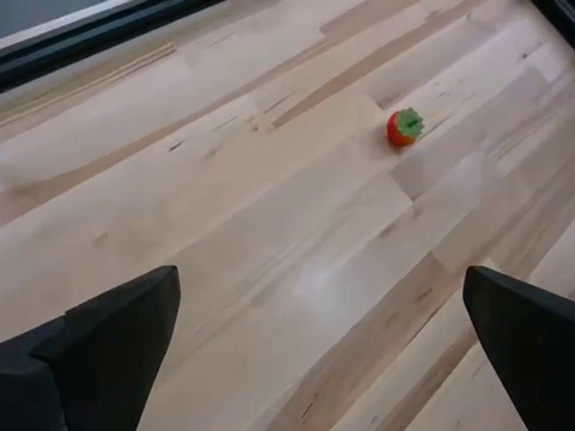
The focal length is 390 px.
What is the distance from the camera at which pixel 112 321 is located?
74 millimetres

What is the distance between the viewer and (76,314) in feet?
0.248

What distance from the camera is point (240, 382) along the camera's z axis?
0.288 metres

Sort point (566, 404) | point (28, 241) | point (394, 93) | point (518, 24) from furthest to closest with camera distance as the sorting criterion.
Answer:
1. point (518, 24)
2. point (394, 93)
3. point (28, 241)
4. point (566, 404)

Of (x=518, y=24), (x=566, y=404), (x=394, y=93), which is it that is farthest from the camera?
(x=518, y=24)

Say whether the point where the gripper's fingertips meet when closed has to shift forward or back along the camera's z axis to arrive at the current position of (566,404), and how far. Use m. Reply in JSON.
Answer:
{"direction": "back", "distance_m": 0.037}

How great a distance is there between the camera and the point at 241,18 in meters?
0.388

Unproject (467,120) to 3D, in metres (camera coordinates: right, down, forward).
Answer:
(0.201, -0.106, 0.431)

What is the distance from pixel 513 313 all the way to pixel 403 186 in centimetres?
30.5

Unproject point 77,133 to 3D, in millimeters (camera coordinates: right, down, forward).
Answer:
(-168, -66, 311)

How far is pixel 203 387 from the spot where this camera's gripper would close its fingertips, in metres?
0.213

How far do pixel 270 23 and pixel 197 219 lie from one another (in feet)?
0.728

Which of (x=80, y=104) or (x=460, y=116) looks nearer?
(x=80, y=104)

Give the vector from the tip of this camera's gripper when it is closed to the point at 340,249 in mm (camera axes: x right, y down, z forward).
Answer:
(36, 10, 233)

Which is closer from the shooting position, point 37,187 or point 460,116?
point 37,187

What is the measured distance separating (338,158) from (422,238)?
110mm

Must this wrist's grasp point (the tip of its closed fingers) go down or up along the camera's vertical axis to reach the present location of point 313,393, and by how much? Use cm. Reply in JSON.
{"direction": "down", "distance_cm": 11.8}

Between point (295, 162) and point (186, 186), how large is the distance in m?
0.100

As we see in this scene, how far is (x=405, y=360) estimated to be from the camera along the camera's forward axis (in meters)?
0.326

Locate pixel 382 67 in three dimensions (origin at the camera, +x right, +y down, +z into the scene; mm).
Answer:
(103, -160, 420)

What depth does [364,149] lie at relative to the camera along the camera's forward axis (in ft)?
1.250

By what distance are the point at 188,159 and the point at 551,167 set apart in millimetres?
406

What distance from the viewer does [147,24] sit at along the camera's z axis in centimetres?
35.1

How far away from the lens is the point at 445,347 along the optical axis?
1.116 ft

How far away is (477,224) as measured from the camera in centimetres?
39.1

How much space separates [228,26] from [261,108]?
0.093m

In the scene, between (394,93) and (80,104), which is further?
(394,93)
